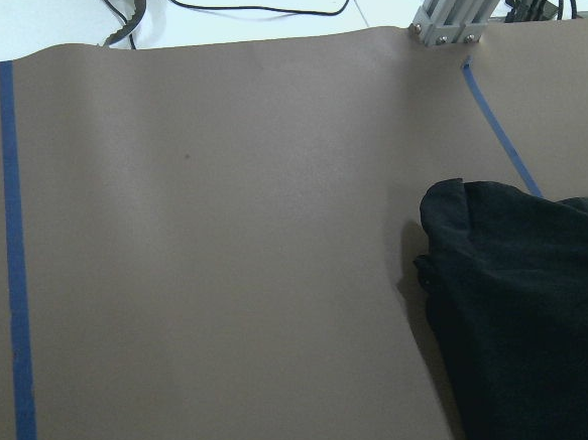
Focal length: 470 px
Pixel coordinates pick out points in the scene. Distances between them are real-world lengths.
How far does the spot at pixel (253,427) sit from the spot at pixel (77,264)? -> In the real scene, the spot at pixel (77,264) and the spot at pixel (253,427) are separated by 6.0 in, point to point.
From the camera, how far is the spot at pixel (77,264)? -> The estimated depth of the spot at pixel (77,264) from the camera is 12.0 in.
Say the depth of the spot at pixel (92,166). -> Along the camera's viewing axis, the spot at pixel (92,166) is 13.4 in out.
